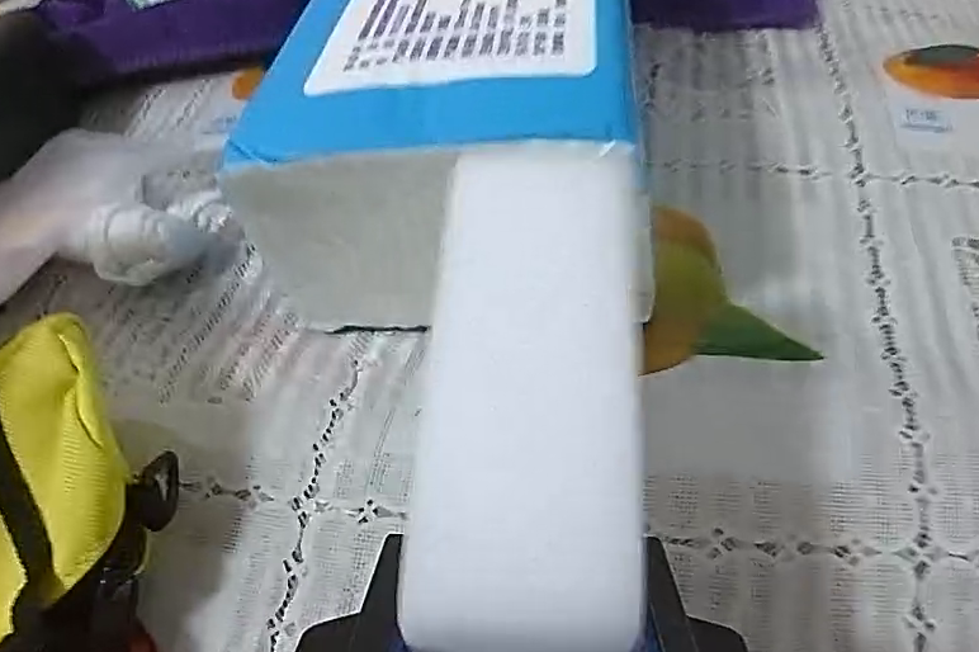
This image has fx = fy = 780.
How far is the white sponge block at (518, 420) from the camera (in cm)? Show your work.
Real size: about 3.0 cm
Edges: (420, 416), (641, 426)
Size in pixels = sqrt((641 - 420)^2 + (426 - 416)^2) = 221 px
Depth = focal length * real size / size in pixels = 780 * 3.0 / 221 = 10.6 cm
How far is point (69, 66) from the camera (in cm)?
28.4
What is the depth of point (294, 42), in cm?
17.8
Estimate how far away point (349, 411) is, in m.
0.17
